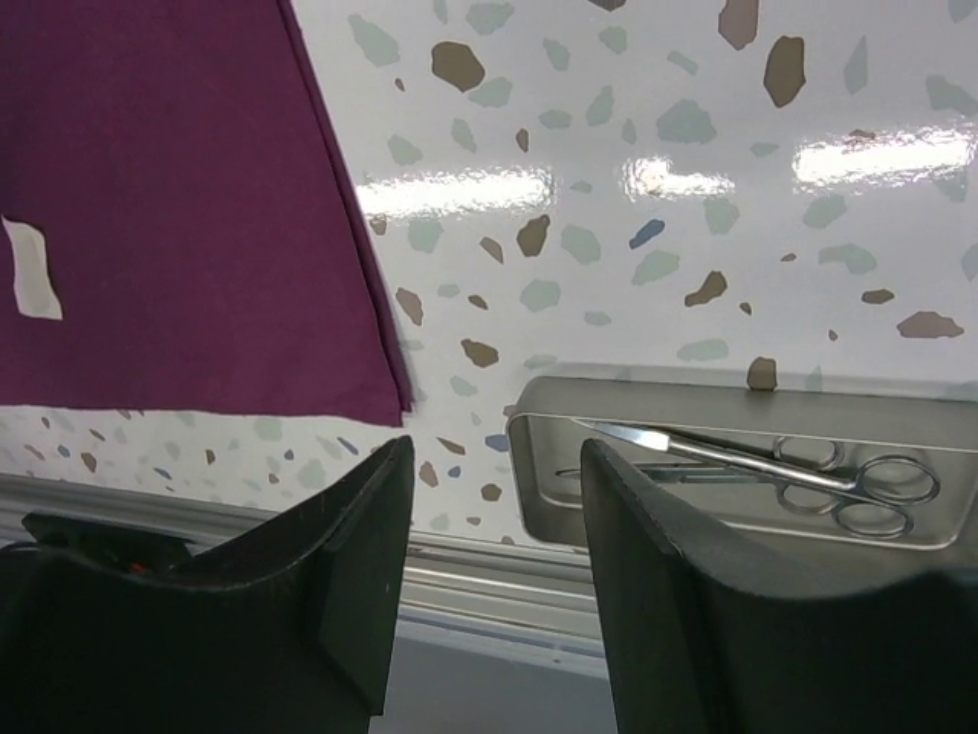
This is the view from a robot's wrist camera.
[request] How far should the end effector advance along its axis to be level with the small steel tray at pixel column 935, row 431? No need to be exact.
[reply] ~5 centimetres
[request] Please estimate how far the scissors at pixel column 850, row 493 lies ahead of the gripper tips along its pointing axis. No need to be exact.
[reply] ~5 centimetres
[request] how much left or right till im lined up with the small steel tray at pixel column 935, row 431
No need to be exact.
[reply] right: 17 centimetres
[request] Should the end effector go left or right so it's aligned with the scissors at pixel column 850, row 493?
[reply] right
